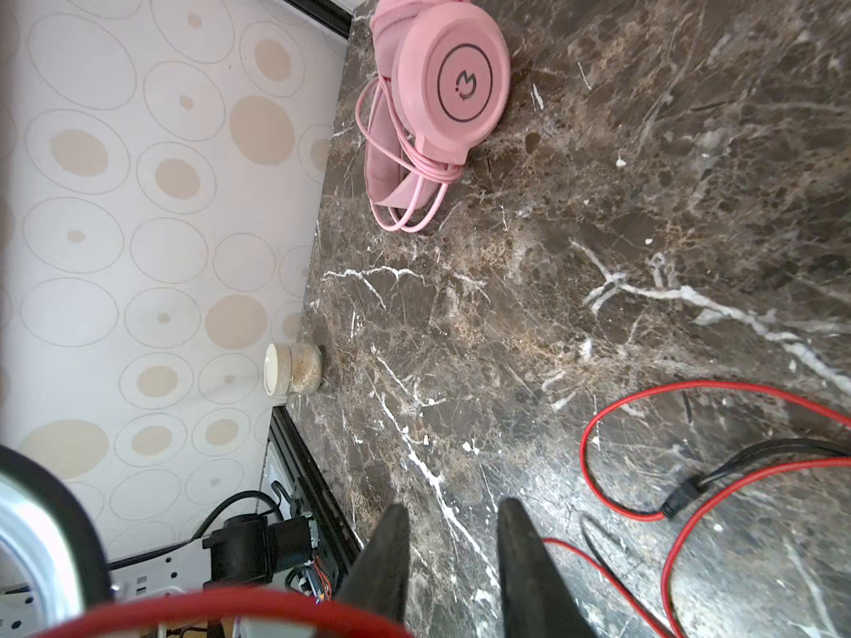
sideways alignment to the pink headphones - Left by 0.5 centimeters.
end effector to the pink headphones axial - 26.9 centimeters.
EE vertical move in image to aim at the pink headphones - Up.
